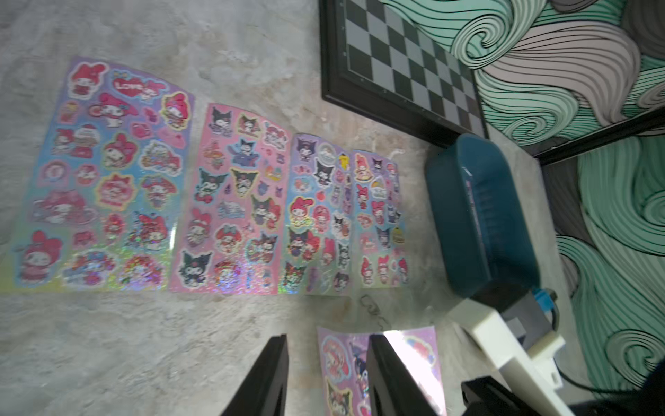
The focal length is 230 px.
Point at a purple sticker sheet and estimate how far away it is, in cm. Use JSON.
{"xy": [100, 210], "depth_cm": 17.1}
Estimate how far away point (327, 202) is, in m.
0.28
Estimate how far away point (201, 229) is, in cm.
20.4
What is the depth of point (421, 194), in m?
0.38
